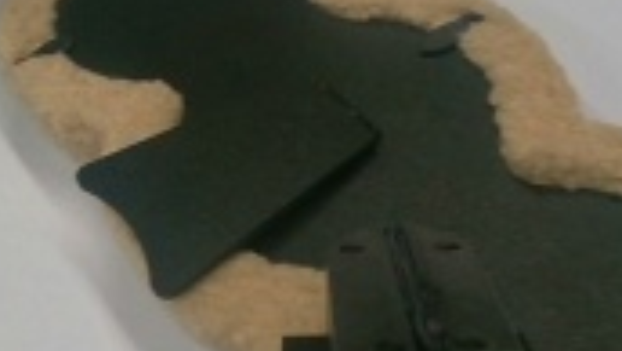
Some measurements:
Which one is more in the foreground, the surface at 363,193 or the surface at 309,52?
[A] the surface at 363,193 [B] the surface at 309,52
A
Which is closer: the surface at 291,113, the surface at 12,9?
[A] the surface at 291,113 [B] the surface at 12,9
A
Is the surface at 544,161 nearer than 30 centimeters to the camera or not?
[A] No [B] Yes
B
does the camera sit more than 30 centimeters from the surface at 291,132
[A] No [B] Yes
A
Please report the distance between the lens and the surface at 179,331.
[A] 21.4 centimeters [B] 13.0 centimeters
A
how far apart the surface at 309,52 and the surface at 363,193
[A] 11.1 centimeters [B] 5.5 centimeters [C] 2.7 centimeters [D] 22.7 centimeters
B
